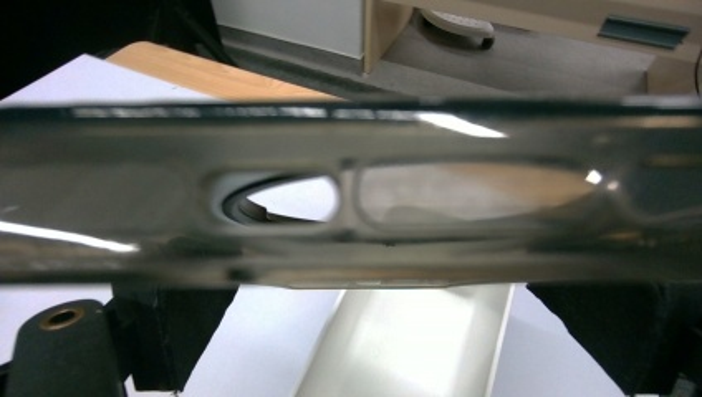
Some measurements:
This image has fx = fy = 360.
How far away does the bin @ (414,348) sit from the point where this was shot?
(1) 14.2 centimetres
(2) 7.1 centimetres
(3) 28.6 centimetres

3

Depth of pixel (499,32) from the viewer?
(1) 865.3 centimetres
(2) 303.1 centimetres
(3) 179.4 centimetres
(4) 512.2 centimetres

3

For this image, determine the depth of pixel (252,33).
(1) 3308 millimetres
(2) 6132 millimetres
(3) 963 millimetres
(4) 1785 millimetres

4

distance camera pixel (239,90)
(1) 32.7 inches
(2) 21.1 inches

2

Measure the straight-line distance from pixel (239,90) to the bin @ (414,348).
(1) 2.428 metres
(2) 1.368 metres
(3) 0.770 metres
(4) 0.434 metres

4

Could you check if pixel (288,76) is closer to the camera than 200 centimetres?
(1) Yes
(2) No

1

